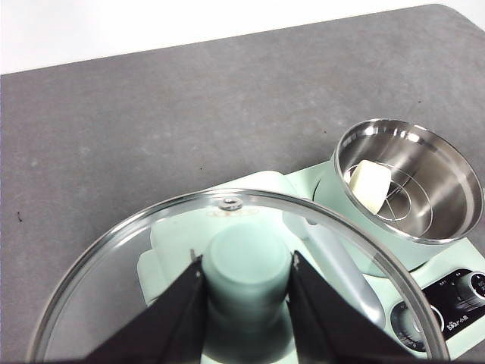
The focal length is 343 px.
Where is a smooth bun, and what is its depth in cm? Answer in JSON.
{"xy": [369, 184], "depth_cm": 36.8}
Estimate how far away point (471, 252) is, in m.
0.411
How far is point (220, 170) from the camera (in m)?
0.501
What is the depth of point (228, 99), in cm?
59.1
